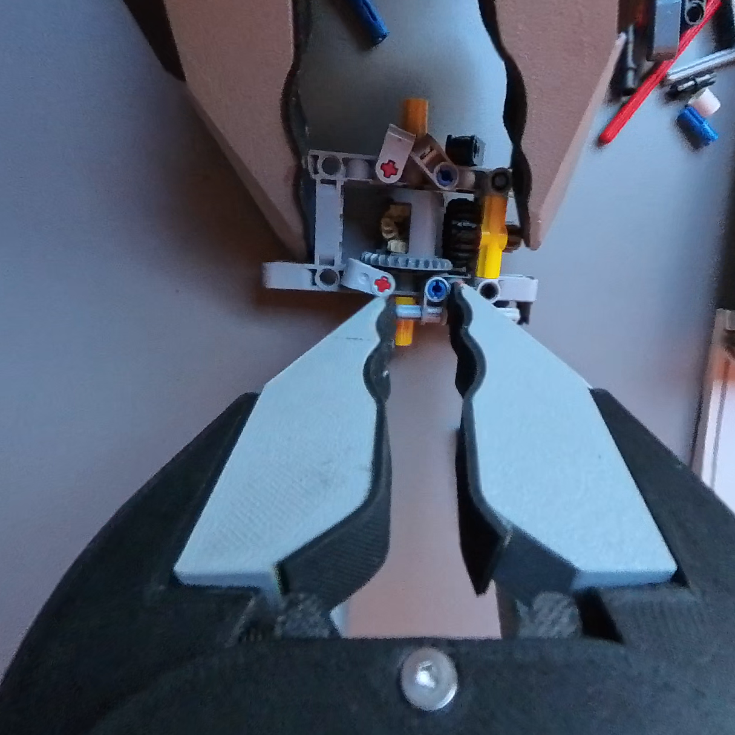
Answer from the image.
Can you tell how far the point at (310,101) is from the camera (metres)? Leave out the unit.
0.152

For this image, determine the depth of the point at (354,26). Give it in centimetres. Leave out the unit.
14.9

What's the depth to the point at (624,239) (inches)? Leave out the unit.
6.6

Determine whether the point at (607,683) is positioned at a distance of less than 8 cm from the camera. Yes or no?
Yes

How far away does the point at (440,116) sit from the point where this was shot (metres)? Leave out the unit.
0.156

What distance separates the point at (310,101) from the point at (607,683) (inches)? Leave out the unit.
6.4

